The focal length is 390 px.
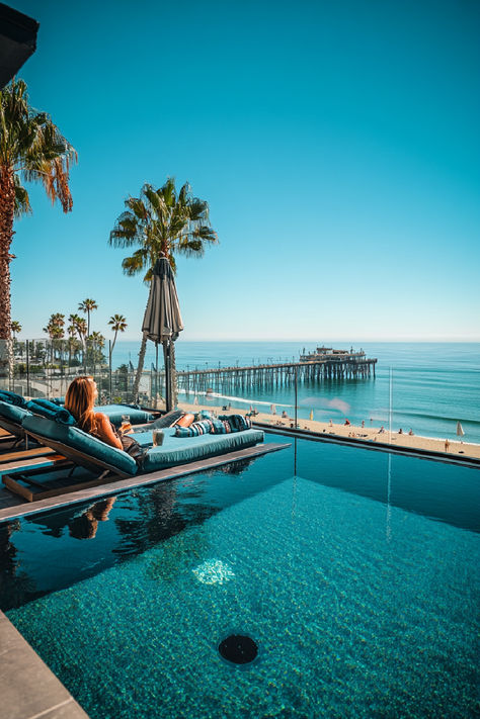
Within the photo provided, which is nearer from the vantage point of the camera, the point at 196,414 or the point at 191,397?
the point at 196,414

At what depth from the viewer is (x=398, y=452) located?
230 inches

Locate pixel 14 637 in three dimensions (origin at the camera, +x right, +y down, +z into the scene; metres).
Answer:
(-1.03, 1.27, 1.77)

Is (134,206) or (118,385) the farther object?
(134,206)

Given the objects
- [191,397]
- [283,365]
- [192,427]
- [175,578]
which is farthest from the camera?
[283,365]

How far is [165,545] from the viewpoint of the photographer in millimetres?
3146

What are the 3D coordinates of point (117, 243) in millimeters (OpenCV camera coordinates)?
(-4294, -4098, 13641)

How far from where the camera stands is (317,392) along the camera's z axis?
161ft

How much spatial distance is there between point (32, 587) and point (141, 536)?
0.91 metres

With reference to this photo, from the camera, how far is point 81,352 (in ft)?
33.4

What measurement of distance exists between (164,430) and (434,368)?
5764 cm

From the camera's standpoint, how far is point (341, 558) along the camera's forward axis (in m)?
2.99

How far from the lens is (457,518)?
12.3ft

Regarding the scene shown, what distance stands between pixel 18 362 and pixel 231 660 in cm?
1050

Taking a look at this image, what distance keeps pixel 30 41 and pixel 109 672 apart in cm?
261

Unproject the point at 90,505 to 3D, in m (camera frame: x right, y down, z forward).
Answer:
(-1.44, 1.41, 3.75)

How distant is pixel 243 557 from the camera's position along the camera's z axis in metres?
3.00

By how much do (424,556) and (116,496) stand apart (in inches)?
113

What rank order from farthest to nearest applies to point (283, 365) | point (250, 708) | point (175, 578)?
1. point (283, 365)
2. point (175, 578)
3. point (250, 708)

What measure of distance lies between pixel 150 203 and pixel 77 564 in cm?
1240

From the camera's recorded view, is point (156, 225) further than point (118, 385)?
Yes

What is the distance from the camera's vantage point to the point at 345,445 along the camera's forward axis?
6.30m

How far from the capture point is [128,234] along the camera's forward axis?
13594 millimetres
